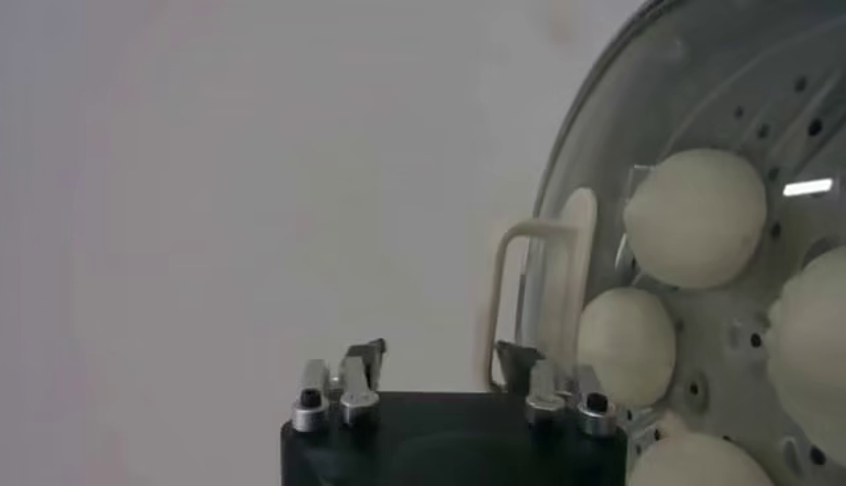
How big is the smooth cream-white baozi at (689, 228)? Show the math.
Actual span ≈ 7.9 cm
Opposite edges: (656, 278), (737, 156)
Apparent span = √((737 − 656)² + (278 − 156)²) = 146 px
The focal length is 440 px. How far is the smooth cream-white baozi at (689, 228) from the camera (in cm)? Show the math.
Depth = focal length × actual span ÷ apparent span = 440 × 7.9 ÷ 146 = 23.8 cm
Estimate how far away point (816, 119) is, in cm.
19.7
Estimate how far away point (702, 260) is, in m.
0.233
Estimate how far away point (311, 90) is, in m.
0.564
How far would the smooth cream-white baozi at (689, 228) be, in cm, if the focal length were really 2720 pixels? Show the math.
Depth = focal length × actual span ÷ apparent span = 2720 × 7.9 ÷ 146 = 147.2 cm
